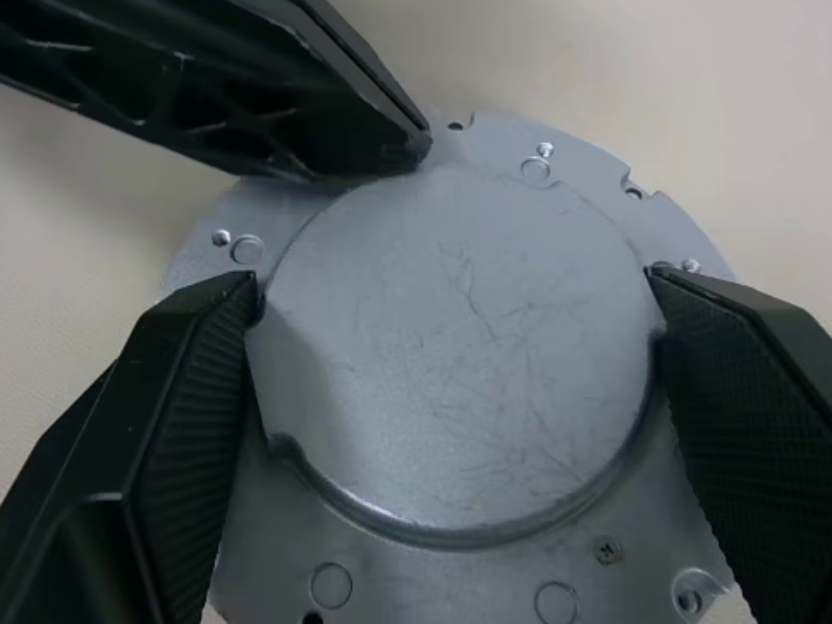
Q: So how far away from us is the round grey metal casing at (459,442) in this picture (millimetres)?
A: 84 mm
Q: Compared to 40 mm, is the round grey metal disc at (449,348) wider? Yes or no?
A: yes
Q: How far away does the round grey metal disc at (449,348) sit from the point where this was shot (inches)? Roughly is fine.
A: 4 in
